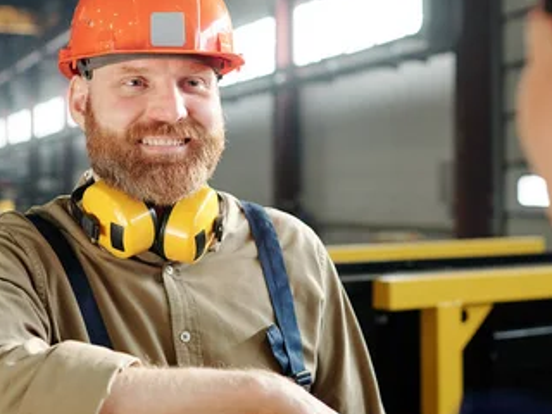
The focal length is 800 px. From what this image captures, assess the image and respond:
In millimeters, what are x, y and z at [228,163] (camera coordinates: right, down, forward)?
(-694, -646, 11673)

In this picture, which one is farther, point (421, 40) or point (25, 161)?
point (25, 161)

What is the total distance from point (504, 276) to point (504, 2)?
4851 millimetres

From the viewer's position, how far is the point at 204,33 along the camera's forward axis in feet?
6.73

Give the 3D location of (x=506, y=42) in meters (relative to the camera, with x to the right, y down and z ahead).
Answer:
(1.93, -1.38, 6.60)

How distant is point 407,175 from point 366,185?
0.80 meters

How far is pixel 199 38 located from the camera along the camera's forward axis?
80.0 inches

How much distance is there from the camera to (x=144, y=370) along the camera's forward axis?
1380 millimetres

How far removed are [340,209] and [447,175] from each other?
204 cm

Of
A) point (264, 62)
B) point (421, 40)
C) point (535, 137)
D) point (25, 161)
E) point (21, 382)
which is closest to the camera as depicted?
point (535, 137)

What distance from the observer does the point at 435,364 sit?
2264mm

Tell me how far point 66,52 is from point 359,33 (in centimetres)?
621

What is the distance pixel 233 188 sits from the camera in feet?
37.7

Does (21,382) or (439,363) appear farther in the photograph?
(439,363)

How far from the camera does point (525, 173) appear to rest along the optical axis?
6.36m

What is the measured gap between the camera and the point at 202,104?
6.72ft

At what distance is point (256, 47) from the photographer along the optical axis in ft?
33.6

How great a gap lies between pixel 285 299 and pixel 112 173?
1.72 feet

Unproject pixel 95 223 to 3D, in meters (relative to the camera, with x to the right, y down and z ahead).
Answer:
(-0.41, 0.04, 1.84)

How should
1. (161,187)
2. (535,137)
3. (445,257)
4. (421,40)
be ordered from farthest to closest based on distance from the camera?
(421,40), (445,257), (161,187), (535,137)

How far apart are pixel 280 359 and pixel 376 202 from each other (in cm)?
658

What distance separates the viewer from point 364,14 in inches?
312

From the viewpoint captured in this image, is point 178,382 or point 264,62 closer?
point 178,382
